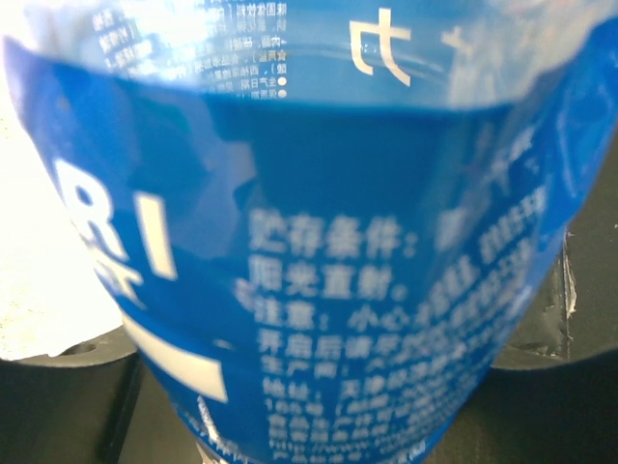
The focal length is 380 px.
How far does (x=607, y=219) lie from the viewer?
0.26 metres

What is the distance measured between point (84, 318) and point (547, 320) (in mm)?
291

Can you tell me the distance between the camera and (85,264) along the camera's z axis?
235mm

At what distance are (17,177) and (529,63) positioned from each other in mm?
340

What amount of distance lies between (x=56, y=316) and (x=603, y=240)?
356 mm

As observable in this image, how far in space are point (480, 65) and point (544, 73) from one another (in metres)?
0.04

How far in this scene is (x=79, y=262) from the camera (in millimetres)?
234

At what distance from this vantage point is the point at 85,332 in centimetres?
22.6

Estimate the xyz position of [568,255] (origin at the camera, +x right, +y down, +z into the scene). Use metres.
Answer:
(0.177, 0.013, 0.249)

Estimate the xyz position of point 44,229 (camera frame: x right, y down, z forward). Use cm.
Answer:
(-16.2, -0.4, 23.6)

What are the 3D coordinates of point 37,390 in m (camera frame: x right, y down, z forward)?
(-0.033, 0.019, 0.047)

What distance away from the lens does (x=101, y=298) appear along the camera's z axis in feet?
0.76

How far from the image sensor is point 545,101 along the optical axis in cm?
23.4

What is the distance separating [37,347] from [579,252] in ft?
1.15

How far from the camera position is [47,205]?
239mm

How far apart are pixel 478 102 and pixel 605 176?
0.360ft

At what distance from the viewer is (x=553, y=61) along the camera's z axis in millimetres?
245

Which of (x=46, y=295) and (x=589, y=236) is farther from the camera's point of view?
(x=589, y=236)

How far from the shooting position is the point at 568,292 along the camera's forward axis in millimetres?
244
